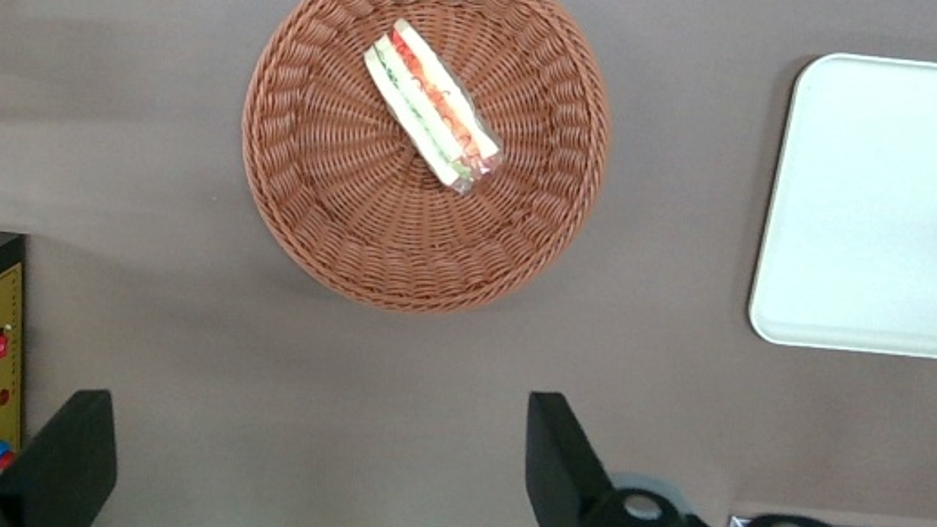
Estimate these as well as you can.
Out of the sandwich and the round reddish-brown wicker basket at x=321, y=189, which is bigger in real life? round reddish-brown wicker basket
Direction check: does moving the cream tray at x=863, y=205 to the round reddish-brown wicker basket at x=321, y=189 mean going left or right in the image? left
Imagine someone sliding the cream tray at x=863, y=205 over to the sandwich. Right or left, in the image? left
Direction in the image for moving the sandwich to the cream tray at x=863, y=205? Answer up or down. down
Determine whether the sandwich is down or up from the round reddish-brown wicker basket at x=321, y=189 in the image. up
